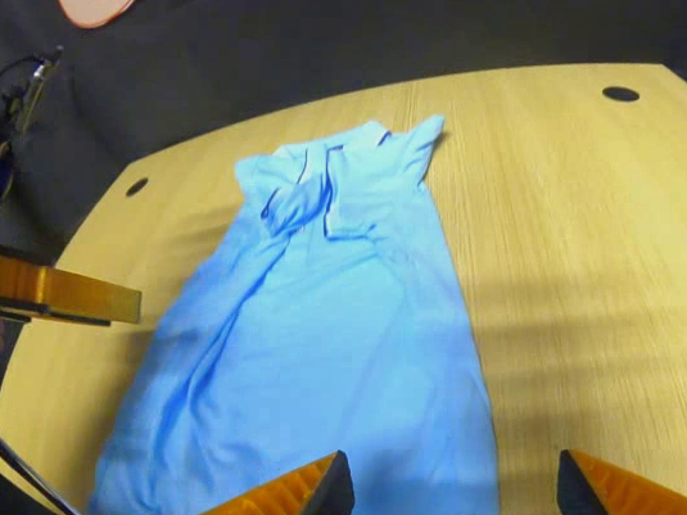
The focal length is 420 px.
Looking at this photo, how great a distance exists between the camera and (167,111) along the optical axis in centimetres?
71.5

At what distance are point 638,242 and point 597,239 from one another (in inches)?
1.31

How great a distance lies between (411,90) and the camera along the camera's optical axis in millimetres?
591

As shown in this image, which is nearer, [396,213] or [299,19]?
[396,213]

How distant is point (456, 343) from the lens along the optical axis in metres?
0.244

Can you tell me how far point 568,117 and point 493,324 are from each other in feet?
1.096

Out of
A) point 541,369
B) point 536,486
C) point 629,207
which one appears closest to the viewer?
point 536,486

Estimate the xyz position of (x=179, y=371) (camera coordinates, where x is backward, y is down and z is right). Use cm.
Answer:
(-29.9, 9.7, -13.5)

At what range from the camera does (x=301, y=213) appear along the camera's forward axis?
1.246 feet

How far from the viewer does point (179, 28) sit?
553 mm

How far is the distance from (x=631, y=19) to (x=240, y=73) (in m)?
0.633

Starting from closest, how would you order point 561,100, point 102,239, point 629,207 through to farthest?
point 629,207 < point 561,100 < point 102,239

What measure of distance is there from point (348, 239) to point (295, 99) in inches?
17.80

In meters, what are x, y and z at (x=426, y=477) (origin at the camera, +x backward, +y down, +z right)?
(-0.191, 0.135, 0.039)

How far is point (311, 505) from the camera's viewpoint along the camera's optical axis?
0.335 ft

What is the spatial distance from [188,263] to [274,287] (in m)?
0.153

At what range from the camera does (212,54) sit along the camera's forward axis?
60.1 cm

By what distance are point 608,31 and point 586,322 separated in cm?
55.0

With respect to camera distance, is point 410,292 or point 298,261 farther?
point 298,261

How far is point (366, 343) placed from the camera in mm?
271

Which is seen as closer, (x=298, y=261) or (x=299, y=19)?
(x=298, y=261)

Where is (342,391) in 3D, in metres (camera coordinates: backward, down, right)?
(-0.251, 0.096, -0.004)

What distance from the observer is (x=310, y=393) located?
0.258 metres
